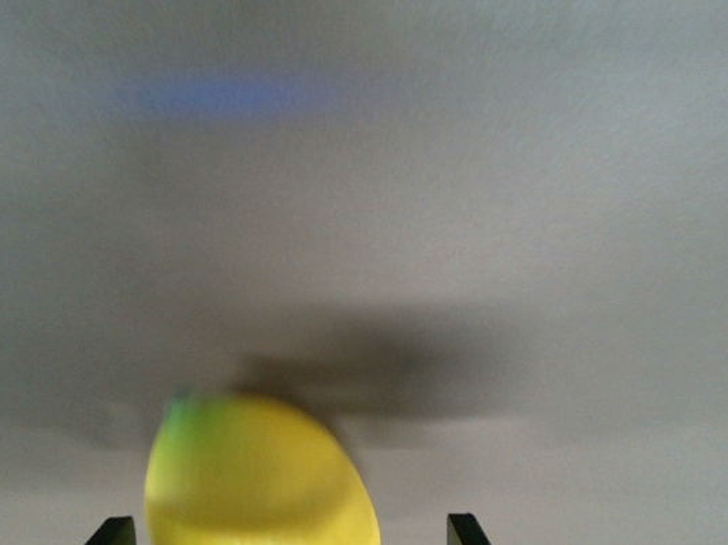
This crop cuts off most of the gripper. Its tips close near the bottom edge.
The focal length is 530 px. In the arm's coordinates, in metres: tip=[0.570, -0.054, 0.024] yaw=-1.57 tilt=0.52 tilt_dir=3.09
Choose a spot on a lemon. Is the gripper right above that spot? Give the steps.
Lemon: pixel (261, 519)
Going straight down, the gripper lands at: (293, 522)
Gap right in the picture: about -0.006 m
Gap up in the picture: about 0.022 m
Picture right, in the arm's axes = (cos(yaw), sin(yaw)) = (cos(-1.57), sin(-1.57)) = (0.001, -1.000)
Picture up, in the arm's axes = (-sin(yaw), cos(yaw)) = (1.000, 0.001)
Move = gap right * picture right + gap up * picture up = -0.006 * (0.001, -1.000) + 0.022 * (1.000, 0.001) = (0.022, 0.006) m
Target = tip + move = (0.570, -0.054) + (0.022, 0.006) = (0.592, -0.048) m
Distance to move = sqrt(0.022^2 + 0.006^2) = 0.023 m
Lined up (within 0.02 m)? 0.023 >= 0.02, so no
